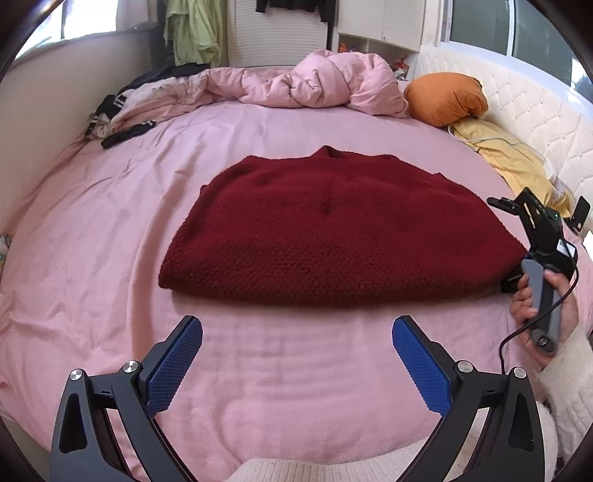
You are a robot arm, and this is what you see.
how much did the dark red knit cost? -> can't tell its price from a photo
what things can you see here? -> dark red knit garment, pink bedding, orange cushion, hand-held device, gripper fingers
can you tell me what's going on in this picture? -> a dark red knitted garment is laid out on a bed with pink bedding, with two blue-padded gripper fingers in front and a person's hand holding a black and grey device on the right.
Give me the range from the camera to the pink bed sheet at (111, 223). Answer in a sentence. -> I'd estimate 30.8 centimeters.
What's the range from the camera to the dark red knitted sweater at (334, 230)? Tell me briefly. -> 26.9 centimeters.
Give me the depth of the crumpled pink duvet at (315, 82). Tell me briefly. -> Roughly 65.1 centimeters.
